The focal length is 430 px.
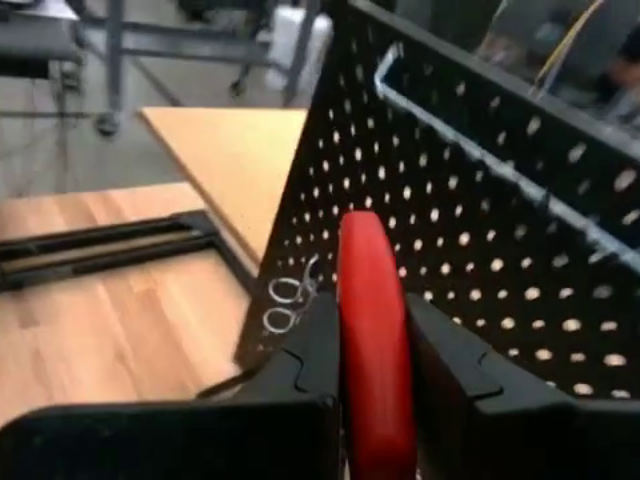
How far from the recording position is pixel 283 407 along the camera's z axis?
1.36 inches

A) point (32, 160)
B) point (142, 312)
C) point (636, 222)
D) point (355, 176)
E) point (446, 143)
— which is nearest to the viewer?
point (636, 222)

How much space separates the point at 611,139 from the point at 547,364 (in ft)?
0.436

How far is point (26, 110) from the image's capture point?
2166mm

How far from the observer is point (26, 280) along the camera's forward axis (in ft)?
1.743

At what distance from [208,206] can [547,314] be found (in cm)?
69.4

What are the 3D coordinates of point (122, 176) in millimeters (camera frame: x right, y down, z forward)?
(-931, -298, 2059)

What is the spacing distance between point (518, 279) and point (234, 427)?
25.7cm

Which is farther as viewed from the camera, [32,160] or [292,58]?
[292,58]

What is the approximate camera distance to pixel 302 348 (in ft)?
0.244

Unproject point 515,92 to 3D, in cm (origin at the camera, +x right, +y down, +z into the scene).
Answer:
(11.1, -8.4, 24.0)

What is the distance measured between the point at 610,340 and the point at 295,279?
26.2cm

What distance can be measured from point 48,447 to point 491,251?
0.873 ft

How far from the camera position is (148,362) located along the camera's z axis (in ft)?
1.667

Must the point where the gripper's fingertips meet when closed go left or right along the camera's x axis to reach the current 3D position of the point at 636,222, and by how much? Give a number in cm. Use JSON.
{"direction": "right", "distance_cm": 14.3}

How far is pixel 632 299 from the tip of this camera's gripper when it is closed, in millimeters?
180

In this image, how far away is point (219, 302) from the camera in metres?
0.614

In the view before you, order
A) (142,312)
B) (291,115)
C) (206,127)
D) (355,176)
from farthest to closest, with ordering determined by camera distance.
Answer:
(291,115), (206,127), (142,312), (355,176)

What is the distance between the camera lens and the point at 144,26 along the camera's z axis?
269.3 centimetres

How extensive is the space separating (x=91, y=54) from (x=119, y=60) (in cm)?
43.9

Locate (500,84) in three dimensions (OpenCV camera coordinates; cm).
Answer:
(10.5, -9.0, 24.5)

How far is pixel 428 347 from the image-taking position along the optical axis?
0.077m

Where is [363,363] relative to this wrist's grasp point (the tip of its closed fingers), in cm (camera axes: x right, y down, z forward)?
(-0.7, 0.4, -2.8)

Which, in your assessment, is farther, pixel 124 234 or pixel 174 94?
pixel 174 94

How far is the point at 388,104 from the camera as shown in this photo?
0.305 m

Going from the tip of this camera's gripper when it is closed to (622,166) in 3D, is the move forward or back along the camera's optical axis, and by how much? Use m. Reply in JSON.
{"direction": "forward", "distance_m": 0.099}

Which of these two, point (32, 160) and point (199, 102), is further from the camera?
point (199, 102)
